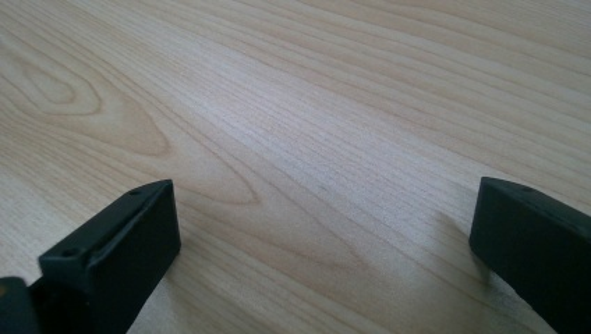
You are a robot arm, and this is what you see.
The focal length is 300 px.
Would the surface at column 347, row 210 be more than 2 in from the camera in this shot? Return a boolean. true
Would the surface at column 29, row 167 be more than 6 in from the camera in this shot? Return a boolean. false
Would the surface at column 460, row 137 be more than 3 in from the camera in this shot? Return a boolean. true
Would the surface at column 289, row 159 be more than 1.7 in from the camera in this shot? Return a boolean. true
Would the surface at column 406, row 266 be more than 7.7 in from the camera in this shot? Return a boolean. false
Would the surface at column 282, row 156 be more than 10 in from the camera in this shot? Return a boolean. false
